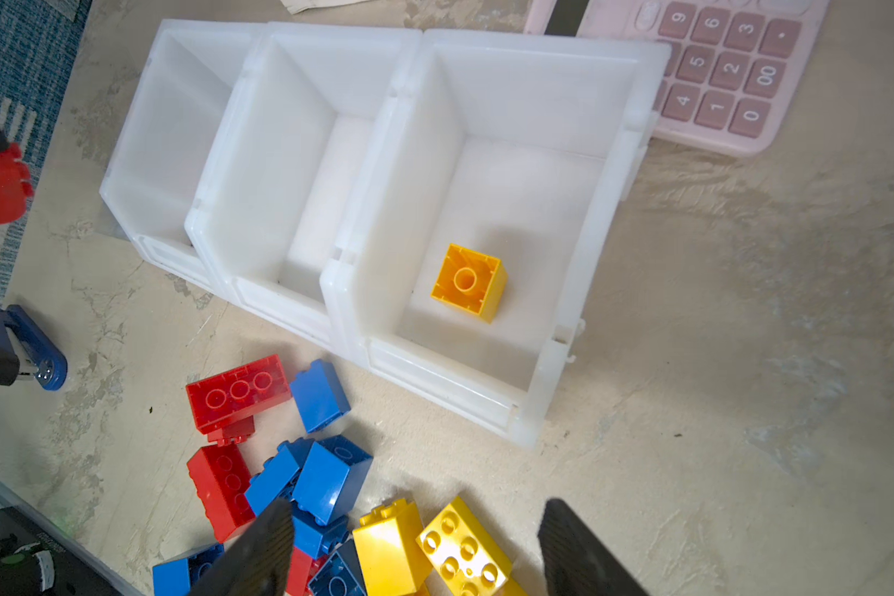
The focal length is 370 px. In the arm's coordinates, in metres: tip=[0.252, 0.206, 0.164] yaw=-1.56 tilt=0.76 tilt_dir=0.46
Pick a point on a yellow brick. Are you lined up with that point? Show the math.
Yellow brick: pixel (395, 566)
Spot straight below the gripper: (502, 449)
Gap right in the picture ≈ -0.060 m
Gap up in the picture ≈ -0.059 m
Picture right, in the arm's axes = (cos(yaw), sin(yaw)) = (cos(-1.56), sin(-1.56)) = (0.011, -1.000)
Picture up, in the arm's axes = (-sin(yaw), cos(yaw)) = (1.000, 0.011)
Move = gap right × picture right + gap up × picture up = -0.060 × (0.011, -1.000) + (-0.059) × (1.000, 0.011) = (-0.060, 0.059) m
New position = tip + move = (0.252, 0.206) + (-0.060, 0.059) = (0.192, 0.265) m
Distance to move = √((-0.060)² + 0.059²) = 0.084 m
Lined up (within 0.02 m)? 0.084 ≥ 0.02, so no
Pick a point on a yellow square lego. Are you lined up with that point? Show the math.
Yellow square lego: pixel (472, 278)
Spot straight below the gripper: (502, 449)
Gap right in the picture ≈ -0.008 m
Gap up in the picture ≈ 0.094 m
Picture right, in the arm's axes = (cos(yaw), sin(yaw)) = (cos(-1.56), sin(-1.56)) = (0.011, -1.000)
Picture up, in the arm's axes = (-sin(yaw), cos(yaw)) = (1.000, 0.011)
Move = gap right × picture right + gap up × picture up = -0.008 × (0.011, -1.000) + 0.094 × (1.000, 0.011) = (0.094, 0.009) m
New position = tip + move = (0.252, 0.206) + (0.094, 0.009) = (0.346, 0.215) m
Distance to move = √(0.094² + 0.009²) = 0.094 m
Lined up (within 0.02 m)? 0.094 ≥ 0.02, so no
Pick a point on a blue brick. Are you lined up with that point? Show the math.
Blue brick: pixel (315, 387)
Spot straight below the gripper: (502, 449)
Gap right in the picture ≈ -0.131 m
Gap up in the picture ≈ 0.037 m
Picture right, in the arm's axes = (cos(yaw), sin(yaw)) = (cos(-1.56), sin(-1.56)) = (0.011, -1.000)
Picture up, in the arm's axes = (-sin(yaw), cos(yaw)) = (1.000, 0.011)
Move = gap right × picture right + gap up × picture up = -0.131 × (0.011, -1.000) + 0.037 × (1.000, 0.011) = (0.036, 0.131) m
New position = tip + move = (0.252, 0.206) + (0.036, 0.131) = (0.288, 0.337) m
Distance to move = √(0.036² + 0.131²) = 0.136 m
Lined up (within 0.02 m)? 0.136 ≥ 0.02, so no
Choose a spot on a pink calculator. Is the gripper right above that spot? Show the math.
Pink calculator: pixel (740, 40)
Spot straight below the gripper: (502, 449)
Gap right in the picture ≈ 0.140 m
Gap up in the picture ≈ 0.208 m
Picture right, in the arm's axes = (cos(yaw), sin(yaw)) = (cos(-1.56), sin(-1.56)) = (0.011, -1.000)
Picture up, in the arm's axes = (-sin(yaw), cos(yaw)) = (1.000, 0.011)
Move = gap right × picture right + gap up × picture up = 0.140 × (0.011, -1.000) + 0.208 × (1.000, 0.011) = (0.210, -0.138) m
New position = tip + move = (0.252, 0.206) + (0.210, -0.138) = (0.462, 0.068) m
Distance to move = √(0.210² + (-0.138)²) = 0.251 m
Lined up (within 0.02 m)? 0.251 ≥ 0.02, so no
